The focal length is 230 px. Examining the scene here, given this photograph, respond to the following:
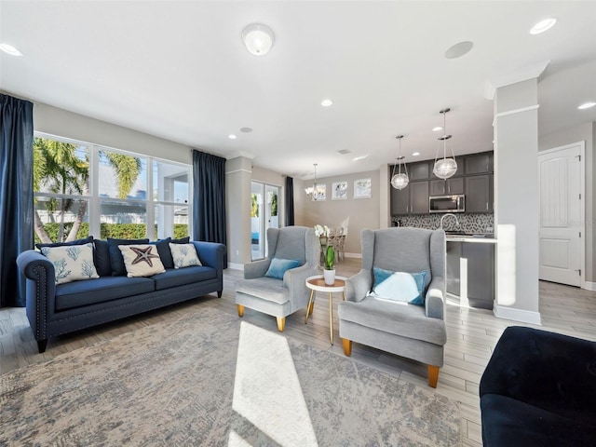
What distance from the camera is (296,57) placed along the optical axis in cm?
229

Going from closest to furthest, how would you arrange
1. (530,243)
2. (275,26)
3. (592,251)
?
(275,26)
(530,243)
(592,251)

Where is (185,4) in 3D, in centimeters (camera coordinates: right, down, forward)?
(-86, -167, 175)

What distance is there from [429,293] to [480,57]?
95.6 inches

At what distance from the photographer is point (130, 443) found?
3.85 ft

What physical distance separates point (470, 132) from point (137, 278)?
5784 mm

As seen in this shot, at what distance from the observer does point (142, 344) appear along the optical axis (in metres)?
2.13

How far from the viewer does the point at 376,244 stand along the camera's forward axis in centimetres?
238

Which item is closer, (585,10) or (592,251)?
(585,10)

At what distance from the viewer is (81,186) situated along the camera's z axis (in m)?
3.60

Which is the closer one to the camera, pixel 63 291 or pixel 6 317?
pixel 63 291

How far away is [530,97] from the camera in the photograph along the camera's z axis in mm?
2547

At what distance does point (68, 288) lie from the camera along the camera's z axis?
2229 millimetres

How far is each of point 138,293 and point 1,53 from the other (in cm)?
274

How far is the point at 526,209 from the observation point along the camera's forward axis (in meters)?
2.55

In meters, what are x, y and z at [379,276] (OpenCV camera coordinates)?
(0.78, 0.50, 2.19)

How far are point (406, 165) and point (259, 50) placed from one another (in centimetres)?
548

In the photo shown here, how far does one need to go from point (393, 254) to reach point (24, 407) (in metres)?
2.86

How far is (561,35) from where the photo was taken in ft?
6.70

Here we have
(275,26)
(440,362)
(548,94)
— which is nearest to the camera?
(440,362)

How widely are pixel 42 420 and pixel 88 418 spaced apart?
25 centimetres

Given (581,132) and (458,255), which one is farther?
(581,132)

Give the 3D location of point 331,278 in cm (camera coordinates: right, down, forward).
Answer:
(33, 54, 224)
